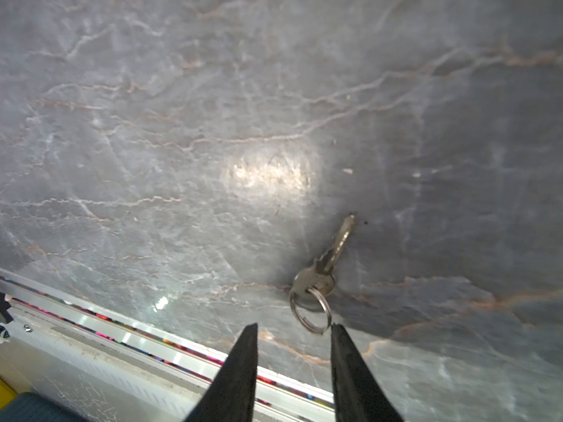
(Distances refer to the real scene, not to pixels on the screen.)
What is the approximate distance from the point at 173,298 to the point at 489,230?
0.152m

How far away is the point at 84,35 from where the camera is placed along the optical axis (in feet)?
0.273

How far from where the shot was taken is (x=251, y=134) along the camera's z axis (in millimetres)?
77

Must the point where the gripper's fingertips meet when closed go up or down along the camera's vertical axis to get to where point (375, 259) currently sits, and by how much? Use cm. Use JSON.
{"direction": "up", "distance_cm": 3.2}

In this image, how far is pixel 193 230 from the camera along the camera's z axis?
10.9 cm

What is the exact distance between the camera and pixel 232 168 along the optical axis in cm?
8.6

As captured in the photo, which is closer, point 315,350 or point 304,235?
point 304,235

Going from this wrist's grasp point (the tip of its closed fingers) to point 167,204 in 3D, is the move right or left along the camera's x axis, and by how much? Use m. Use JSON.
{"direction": "left", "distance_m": 0.054}

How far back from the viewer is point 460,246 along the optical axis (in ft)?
0.227

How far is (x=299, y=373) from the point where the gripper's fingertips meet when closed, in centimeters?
5.2

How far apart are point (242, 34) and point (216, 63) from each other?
1.2cm

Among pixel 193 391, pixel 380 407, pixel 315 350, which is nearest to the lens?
pixel 380 407

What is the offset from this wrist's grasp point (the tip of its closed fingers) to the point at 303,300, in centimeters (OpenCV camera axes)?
(0.6, -1.1, 0.9)

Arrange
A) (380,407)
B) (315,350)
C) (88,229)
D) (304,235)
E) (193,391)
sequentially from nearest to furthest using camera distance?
1. (380,407)
2. (304,235)
3. (315,350)
4. (88,229)
5. (193,391)

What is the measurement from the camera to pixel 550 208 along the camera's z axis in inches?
2.22

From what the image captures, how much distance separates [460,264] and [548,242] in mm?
21

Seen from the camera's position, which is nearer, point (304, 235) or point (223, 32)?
point (223, 32)

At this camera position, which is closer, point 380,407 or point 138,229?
point 380,407

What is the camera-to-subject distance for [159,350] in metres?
0.195

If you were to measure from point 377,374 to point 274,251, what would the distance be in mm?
74

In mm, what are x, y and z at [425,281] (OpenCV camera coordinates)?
(49, 22, 79)

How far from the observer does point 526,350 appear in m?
0.077

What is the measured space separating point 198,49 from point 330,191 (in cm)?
5.7

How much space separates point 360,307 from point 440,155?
6.2cm

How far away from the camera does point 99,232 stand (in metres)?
0.140

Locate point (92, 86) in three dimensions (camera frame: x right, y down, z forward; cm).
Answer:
(-7.1, -4.4, 9.2)

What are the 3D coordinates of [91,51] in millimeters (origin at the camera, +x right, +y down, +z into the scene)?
(-66, -53, 85)
